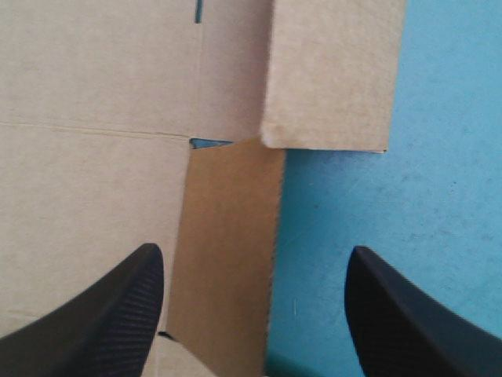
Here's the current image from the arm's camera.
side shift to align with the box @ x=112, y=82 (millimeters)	left: 78
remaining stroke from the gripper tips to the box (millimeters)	116
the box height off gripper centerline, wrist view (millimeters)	up: 42
